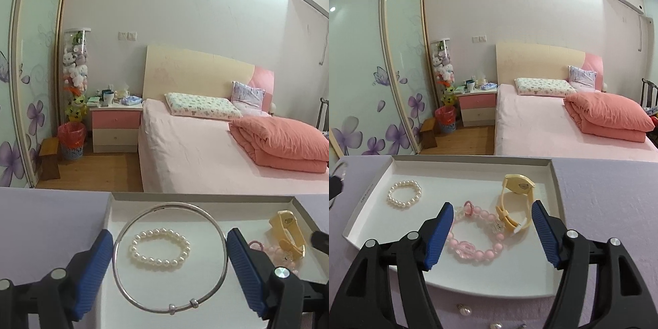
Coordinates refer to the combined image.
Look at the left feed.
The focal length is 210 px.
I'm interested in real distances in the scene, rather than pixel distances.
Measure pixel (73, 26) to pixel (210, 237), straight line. Around 214.6 centimetres, point to point.
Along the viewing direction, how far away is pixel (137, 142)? Roughly 191.4 centimetres.
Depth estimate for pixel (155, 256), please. Maybe 23.5 centimetres.
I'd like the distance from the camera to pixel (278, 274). I'd estimate 6.2 centimetres.
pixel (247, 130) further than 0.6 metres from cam Yes
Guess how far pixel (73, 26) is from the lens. I'd say 153.1 centimetres.
